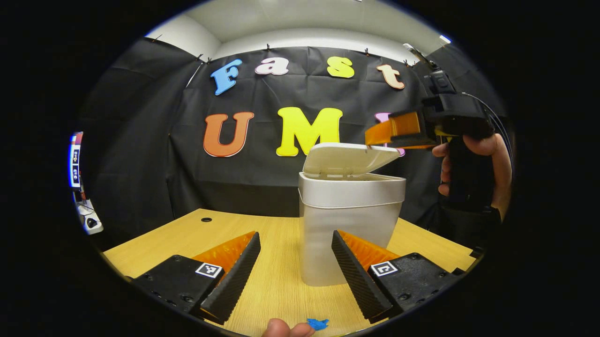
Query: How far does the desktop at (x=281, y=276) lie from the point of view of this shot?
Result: 26.3 centimetres
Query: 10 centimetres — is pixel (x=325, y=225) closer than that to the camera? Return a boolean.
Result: False
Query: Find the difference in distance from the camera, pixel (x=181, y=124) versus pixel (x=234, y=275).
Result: 58.2 centimetres
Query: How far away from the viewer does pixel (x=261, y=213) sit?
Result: 72.5 centimetres
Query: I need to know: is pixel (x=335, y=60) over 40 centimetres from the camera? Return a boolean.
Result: True
